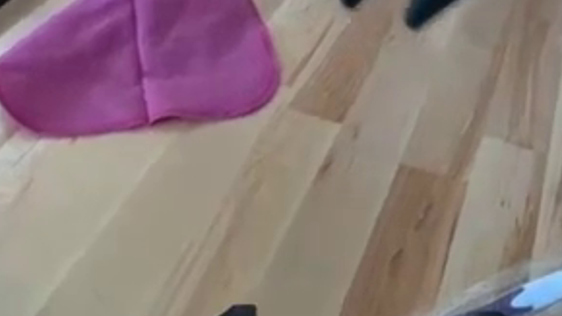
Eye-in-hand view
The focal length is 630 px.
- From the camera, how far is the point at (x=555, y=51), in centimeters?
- 49.4 centimeters
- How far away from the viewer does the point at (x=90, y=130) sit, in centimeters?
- 39.4 centimeters
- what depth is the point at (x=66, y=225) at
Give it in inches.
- 13.3 inches
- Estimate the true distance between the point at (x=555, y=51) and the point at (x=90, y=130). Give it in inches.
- 13.9 inches
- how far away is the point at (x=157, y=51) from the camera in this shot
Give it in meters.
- 0.448 meters
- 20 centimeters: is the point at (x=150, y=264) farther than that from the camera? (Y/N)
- Y
